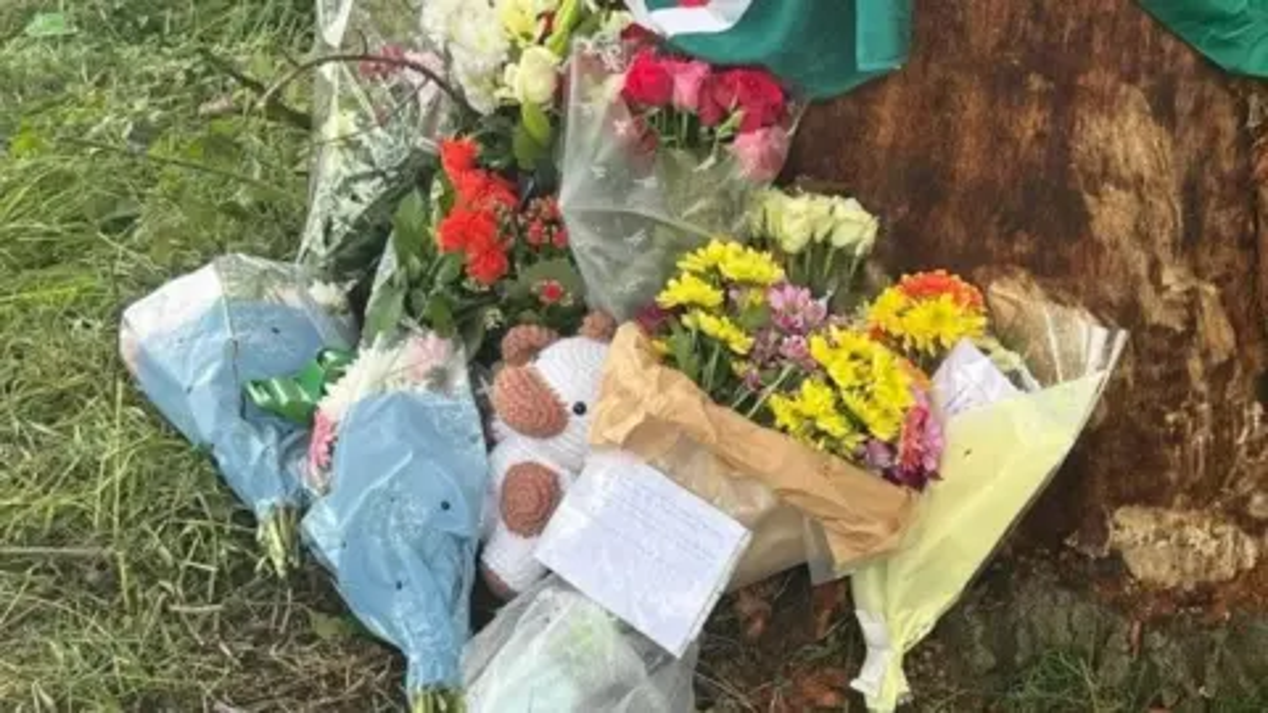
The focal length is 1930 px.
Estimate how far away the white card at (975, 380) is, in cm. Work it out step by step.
Opposite edges: (939, 416), (1018, 387)
Physical size ≈ 11.8 cm
Apparent size = √((1018 - 939)² + (416 - 387)²) = 84 px
Depth = focal length · physical size / apparent size = 1930 · 11.8 / 84 = 271.1 cm
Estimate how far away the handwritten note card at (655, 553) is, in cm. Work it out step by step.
Opposite edges: (564, 494), (720, 597)
Physical size ≈ 25.6 cm
Apparent size = √((720 - 564)² + (597 - 494)²) = 187 px
Depth = focal length · physical size / apparent size = 1930 · 25.6 / 187 = 264.2 cm
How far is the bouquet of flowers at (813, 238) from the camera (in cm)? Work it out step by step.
Opposite edges: (754, 201), (868, 257)
Physical size ≈ 18.3 cm
Apparent size = √((868 - 754)² + (257 - 201)²) = 127 px
Depth = focal length · physical size / apparent size = 1930 · 18.3 / 127 = 278.1 cm
